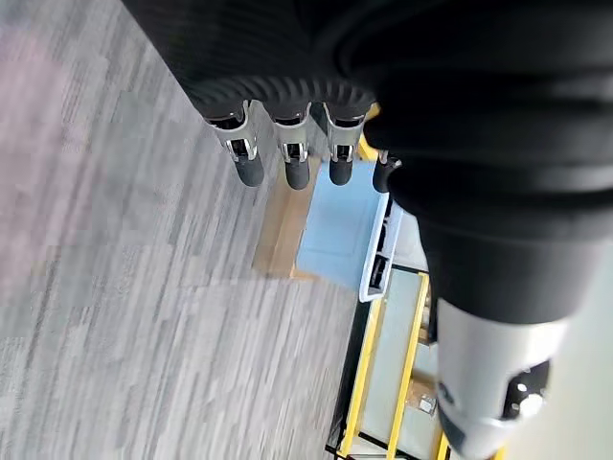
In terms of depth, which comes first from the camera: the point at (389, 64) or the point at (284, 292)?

The point at (389, 64)

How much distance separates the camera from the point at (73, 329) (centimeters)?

Around 54.4 cm

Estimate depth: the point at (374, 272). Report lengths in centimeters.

Around 88.2 cm

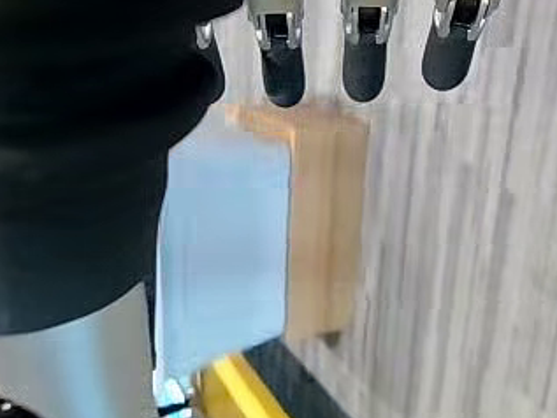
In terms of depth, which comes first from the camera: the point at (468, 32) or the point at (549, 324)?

The point at (468, 32)

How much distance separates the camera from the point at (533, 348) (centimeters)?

Around 67.9 cm

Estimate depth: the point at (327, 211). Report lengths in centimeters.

Around 93.9 cm

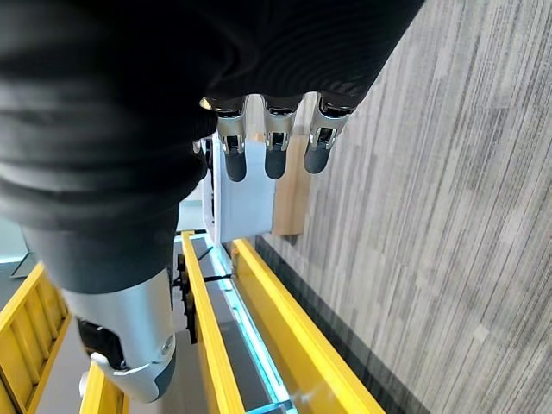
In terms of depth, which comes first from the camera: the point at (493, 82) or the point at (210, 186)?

The point at (493, 82)

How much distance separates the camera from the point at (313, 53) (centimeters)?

Around 6.7 cm

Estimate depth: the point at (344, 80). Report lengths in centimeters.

Around 7.8 cm

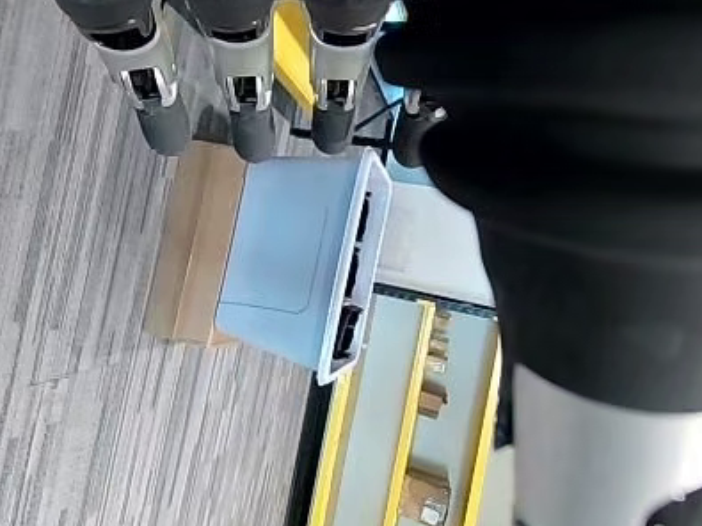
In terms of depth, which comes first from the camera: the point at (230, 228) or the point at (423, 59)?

The point at (423, 59)

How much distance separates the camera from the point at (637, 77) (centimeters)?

Around 5.2 cm

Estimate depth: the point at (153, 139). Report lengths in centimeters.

Around 16.7 cm

